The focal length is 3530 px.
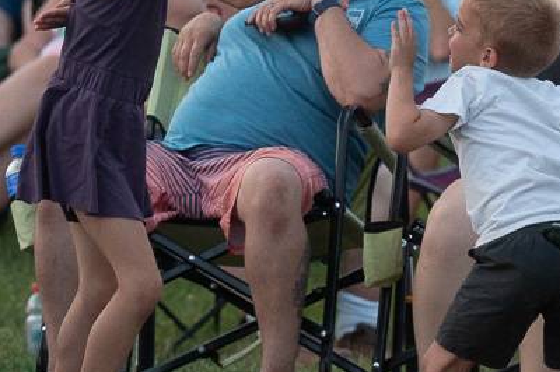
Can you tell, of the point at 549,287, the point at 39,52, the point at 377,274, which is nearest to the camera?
the point at 549,287

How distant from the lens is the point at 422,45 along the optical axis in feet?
30.8

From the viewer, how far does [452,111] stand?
7035 millimetres

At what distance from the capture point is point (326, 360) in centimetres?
867

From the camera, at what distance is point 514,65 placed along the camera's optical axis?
7179 mm

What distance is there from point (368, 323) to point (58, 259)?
2.23 metres

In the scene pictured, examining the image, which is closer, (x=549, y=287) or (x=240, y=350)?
(x=549, y=287)

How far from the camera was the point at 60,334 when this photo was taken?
794 cm

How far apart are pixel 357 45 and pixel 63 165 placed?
56.6 inches

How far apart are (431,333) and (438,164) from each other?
4626 millimetres

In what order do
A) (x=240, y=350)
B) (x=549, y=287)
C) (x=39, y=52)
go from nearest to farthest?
(x=549, y=287) → (x=240, y=350) → (x=39, y=52)

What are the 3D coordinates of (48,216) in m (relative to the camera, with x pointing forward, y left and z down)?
(8.72, 0.57, 0.07)

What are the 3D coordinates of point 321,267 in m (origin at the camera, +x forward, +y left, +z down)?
(12.47, -0.15, 0.29)

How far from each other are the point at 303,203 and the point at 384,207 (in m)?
1.10

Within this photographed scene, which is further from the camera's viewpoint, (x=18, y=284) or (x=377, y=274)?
(x=18, y=284)

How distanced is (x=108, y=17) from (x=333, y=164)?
1840 mm

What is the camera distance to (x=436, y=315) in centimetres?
818

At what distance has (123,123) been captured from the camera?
24.8ft

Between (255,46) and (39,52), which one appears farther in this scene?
(39,52)

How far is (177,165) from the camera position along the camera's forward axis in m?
9.00

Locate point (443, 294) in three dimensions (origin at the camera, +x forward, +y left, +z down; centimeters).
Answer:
(816, -38, 25)

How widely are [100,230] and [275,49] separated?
1.93 m

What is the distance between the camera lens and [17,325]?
11258mm
